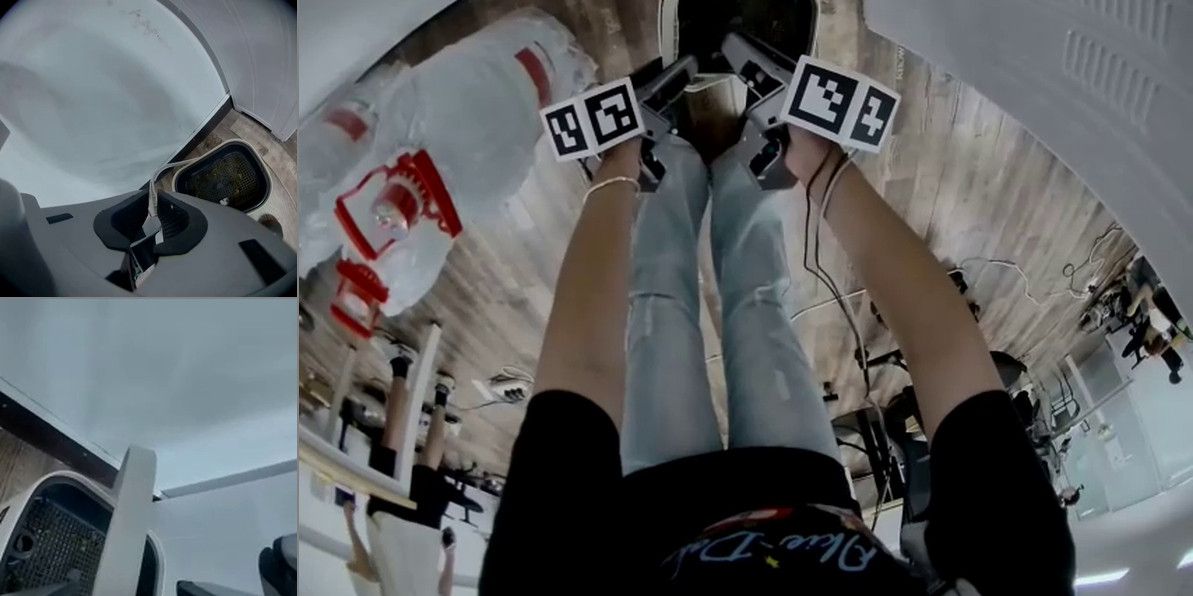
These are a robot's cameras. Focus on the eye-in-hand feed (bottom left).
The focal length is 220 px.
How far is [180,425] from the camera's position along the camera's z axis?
349 mm

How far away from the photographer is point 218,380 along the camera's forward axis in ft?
0.923

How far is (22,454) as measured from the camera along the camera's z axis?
338 millimetres

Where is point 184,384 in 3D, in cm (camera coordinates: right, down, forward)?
(4.7, -8.3, 28.7)

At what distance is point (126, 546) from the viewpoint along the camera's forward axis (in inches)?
3.53

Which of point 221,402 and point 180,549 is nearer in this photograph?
point 221,402

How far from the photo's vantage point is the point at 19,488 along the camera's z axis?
1.044 ft

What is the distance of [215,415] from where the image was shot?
0.331m

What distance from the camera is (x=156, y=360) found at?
0.256m

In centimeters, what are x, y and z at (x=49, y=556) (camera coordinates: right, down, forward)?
(-11.5, 12.6, 21.8)

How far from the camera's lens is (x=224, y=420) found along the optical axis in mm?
342

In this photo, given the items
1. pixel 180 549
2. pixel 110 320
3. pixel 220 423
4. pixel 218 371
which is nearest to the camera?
pixel 110 320

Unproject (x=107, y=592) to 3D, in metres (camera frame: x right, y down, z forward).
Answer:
(-0.016, 0.060, 0.077)

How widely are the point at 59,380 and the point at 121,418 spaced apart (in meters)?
0.107

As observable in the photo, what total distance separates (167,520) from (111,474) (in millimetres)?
194

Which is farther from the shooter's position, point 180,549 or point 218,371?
point 180,549

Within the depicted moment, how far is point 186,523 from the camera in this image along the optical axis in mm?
496

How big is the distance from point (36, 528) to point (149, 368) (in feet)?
0.761

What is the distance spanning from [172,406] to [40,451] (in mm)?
243

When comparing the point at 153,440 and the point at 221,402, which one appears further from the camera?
the point at 153,440

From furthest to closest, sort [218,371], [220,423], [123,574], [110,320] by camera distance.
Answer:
[220,423]
[218,371]
[110,320]
[123,574]

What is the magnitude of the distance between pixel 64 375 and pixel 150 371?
10.9 cm

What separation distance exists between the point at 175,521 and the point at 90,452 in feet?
0.898
